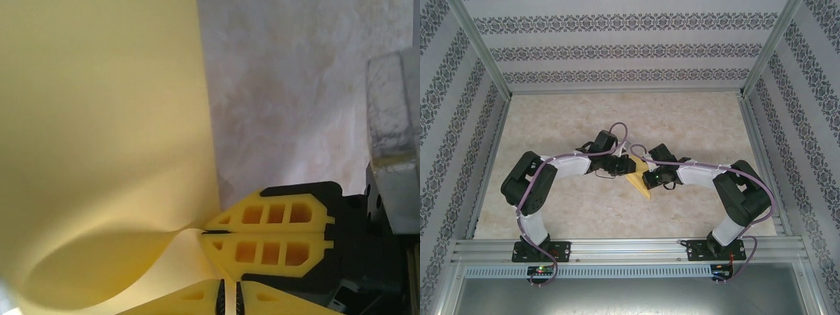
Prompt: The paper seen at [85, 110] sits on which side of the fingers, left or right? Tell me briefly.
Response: Easy: left.

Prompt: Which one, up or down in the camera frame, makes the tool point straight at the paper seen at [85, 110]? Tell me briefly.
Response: Up in the wrist-cam view.

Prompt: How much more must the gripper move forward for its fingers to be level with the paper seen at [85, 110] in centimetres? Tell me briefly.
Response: About 4.1cm.

